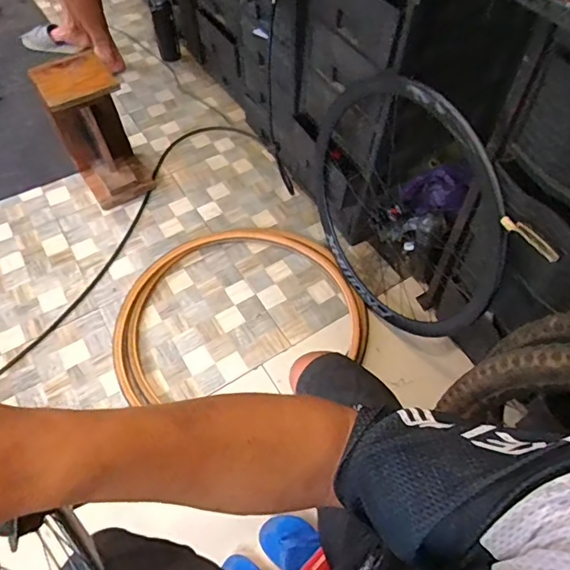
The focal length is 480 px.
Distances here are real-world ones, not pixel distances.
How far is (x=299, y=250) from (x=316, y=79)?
19.27 inches

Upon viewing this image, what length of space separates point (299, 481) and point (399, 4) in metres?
0.93

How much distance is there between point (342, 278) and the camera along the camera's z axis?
4.572 feet

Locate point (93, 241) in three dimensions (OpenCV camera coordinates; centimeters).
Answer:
(-59.4, -13.6, 152.2)

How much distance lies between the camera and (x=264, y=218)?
61.85 inches

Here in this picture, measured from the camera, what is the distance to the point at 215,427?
286mm

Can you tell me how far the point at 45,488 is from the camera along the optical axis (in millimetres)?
203

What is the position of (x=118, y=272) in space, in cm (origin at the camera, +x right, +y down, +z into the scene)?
(-49.0, -3.7, 144.7)

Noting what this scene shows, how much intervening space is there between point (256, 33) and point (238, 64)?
0.27 meters

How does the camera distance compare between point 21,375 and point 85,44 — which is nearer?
point 21,375

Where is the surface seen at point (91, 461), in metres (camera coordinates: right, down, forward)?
(-0.085, 0.078, 0.220)

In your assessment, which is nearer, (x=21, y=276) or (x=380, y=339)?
(x=380, y=339)

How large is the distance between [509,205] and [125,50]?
6.499 feet

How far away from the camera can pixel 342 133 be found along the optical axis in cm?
127.6

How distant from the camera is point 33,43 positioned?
2.06 meters

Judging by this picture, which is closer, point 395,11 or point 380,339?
point 395,11

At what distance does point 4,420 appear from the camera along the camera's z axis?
0.20 m

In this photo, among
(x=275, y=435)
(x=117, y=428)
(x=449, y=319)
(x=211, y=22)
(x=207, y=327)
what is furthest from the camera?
(x=211, y=22)

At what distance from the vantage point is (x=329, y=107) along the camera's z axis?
1280 millimetres

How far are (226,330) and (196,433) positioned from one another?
1078 mm

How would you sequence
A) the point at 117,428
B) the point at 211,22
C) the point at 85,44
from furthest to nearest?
the point at 85,44 > the point at 211,22 > the point at 117,428

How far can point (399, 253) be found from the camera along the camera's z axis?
144.0 cm

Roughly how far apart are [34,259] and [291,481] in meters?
1.40
